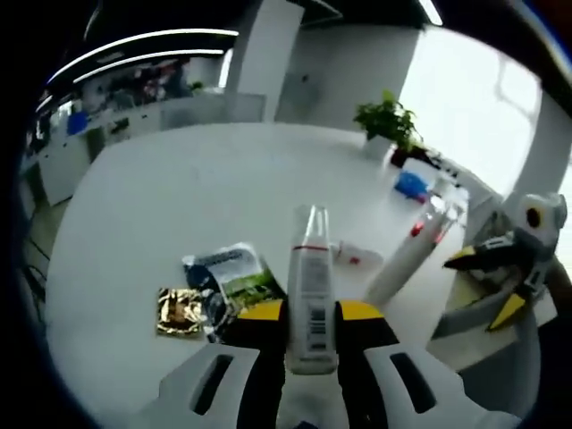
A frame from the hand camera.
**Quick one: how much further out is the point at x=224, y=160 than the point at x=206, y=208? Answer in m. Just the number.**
0.177

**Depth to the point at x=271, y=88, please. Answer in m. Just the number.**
2.222

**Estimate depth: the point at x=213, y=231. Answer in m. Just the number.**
0.290

